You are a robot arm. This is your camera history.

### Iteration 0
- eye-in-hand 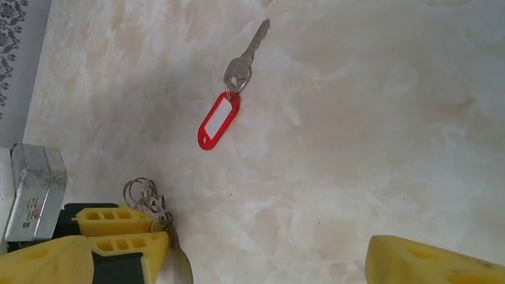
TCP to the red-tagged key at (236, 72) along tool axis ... 177 mm.

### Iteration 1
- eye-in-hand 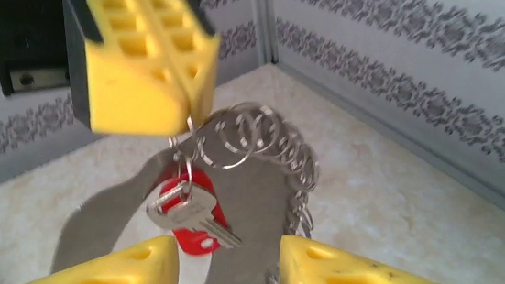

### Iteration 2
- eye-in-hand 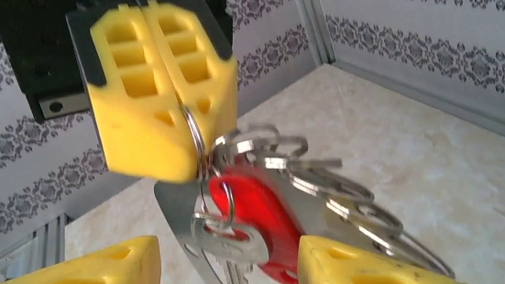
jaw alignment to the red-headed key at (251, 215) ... 6 mm to the right; 0 mm up.

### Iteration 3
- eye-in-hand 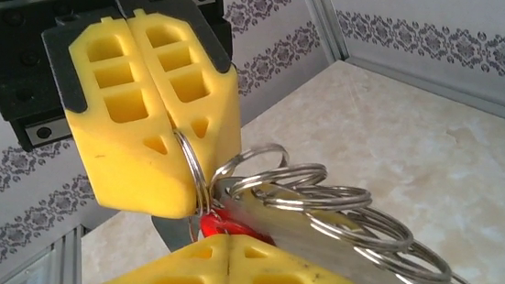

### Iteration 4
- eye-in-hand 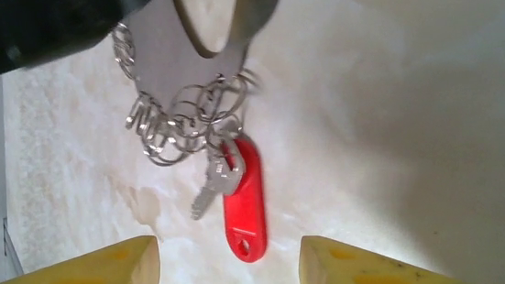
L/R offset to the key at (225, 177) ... 1 mm to the left.
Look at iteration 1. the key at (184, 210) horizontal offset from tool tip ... 17 mm to the left.
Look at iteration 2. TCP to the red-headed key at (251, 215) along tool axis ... 14 mm.
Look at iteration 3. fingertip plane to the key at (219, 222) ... 8 mm.
